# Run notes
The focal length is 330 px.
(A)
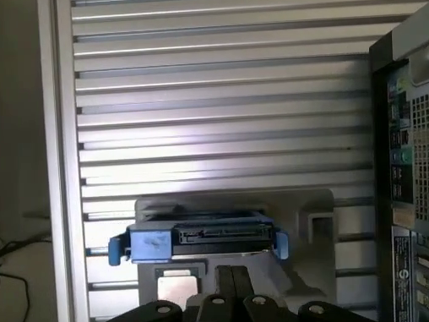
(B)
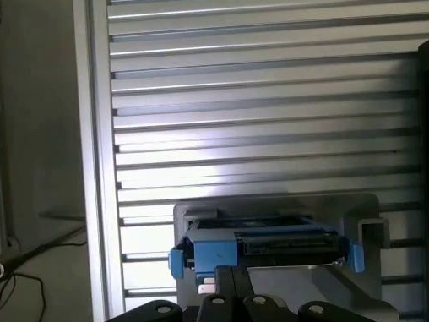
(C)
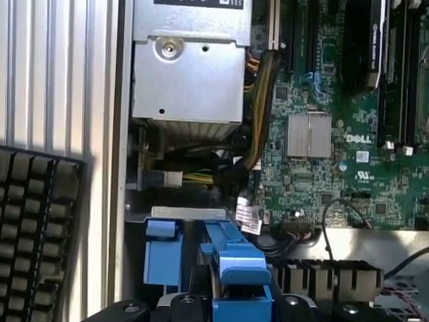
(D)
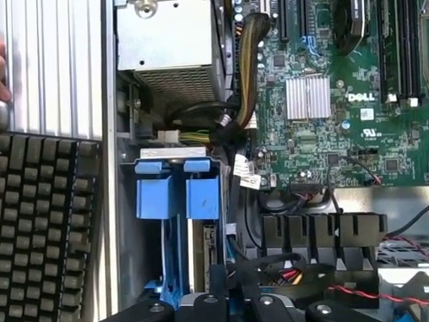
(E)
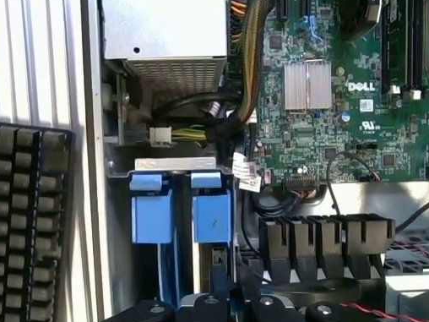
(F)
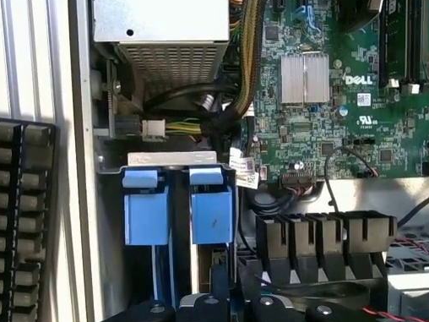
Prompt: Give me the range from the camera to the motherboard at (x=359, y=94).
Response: 0.317 m

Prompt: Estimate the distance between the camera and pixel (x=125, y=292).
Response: 0.217 m

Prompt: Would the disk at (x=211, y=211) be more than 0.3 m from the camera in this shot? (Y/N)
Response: N

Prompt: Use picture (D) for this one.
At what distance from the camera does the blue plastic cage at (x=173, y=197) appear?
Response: 0.235 m

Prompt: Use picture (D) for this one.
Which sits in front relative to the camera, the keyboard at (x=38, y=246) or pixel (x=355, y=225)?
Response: Pixel (x=355, y=225)

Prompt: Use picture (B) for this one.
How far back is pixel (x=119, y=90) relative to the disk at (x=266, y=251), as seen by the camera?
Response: 0.161 m

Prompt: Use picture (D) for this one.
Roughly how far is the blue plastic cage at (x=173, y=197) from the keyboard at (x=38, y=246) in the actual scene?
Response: 0.217 m

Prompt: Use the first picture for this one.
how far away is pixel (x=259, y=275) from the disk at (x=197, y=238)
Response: 0.175 m

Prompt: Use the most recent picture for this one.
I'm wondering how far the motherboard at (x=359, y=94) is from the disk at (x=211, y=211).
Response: 0.220 m

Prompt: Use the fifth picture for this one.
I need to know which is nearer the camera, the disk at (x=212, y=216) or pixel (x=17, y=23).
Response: The disk at (x=212, y=216)

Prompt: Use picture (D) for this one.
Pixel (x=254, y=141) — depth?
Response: 0.307 m

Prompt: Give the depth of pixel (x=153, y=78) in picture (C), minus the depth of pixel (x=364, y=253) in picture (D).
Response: -0.082 m

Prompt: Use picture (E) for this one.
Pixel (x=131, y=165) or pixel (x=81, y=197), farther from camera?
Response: Pixel (x=81, y=197)

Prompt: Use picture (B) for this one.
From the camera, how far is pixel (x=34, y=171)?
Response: 1.179 m

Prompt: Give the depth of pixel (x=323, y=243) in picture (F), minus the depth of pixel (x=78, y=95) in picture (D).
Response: -0.160 m

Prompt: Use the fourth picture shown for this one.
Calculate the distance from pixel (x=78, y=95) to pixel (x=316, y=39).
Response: 0.280 m

